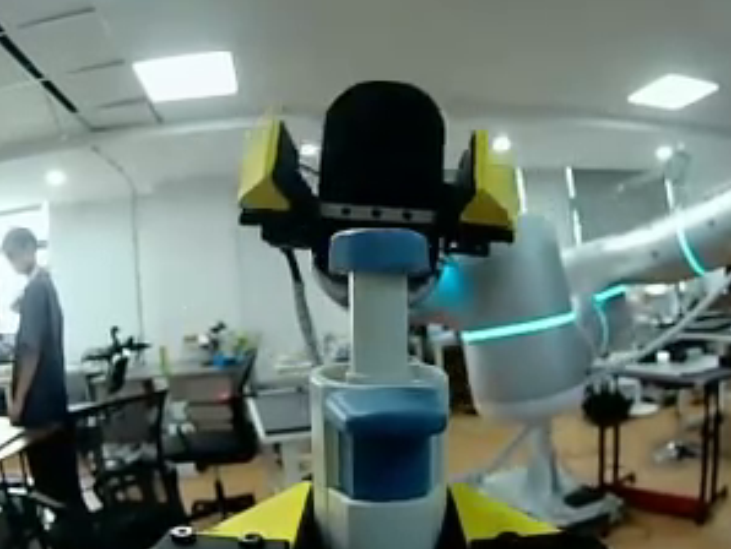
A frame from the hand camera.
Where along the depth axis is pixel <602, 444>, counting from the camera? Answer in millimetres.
2436 mm
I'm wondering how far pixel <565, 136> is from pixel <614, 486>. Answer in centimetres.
350.4 cm
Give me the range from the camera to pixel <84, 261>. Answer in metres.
4.873 m
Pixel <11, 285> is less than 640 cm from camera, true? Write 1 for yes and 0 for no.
1
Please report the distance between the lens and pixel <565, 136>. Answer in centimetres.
473.0 cm
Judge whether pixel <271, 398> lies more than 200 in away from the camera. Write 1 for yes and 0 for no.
0
